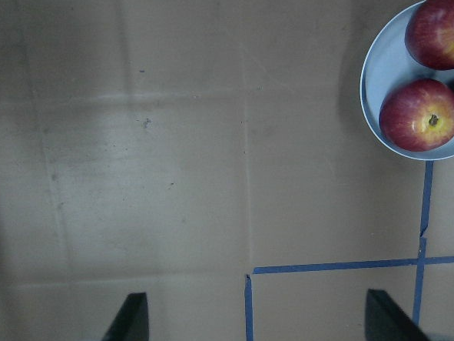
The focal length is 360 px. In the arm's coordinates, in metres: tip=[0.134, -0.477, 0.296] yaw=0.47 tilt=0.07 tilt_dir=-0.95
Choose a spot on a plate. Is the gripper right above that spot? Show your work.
Plate: pixel (389, 67)
Going straight down, the gripper lands at: (236, 177)
Gap right in the image ≈ 0.182 m
Gap up in the image ≈ 0.129 m
Image right, in the arm's axes = (cos(yaw), sin(yaw)) = (cos(0.47), sin(0.47)) = (0.892, 0.453)
Image up, in the arm's axes = (-sin(yaw), cos(yaw)) = (-0.453, 0.892)
Move = gap right × image right + gap up × image up = 0.182 × (0.892, 0.453) + 0.129 × (-0.453, 0.892) = (0.104, 0.198) m
Goal = tip + move = (0.134, -0.477) + (0.104, 0.198) = (0.238, -0.279) m
Length of the move = √(0.104² + 0.198²) = 0.224 m
Lined up (within 0.02 m)? 0.224 ≥ 0.02, so no
